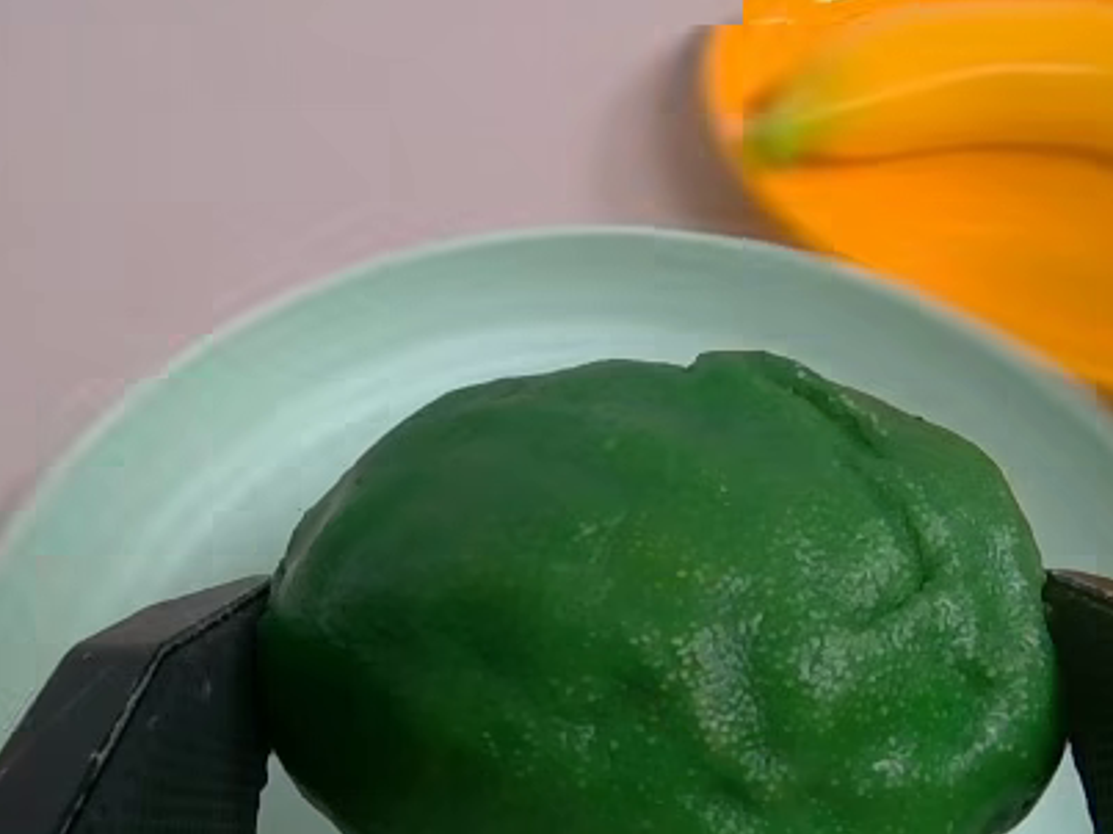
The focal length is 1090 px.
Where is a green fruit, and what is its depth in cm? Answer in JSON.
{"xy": [661, 669], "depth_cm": 7.5}
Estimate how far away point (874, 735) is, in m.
0.078
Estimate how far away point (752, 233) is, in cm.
24.2
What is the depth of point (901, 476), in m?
0.089
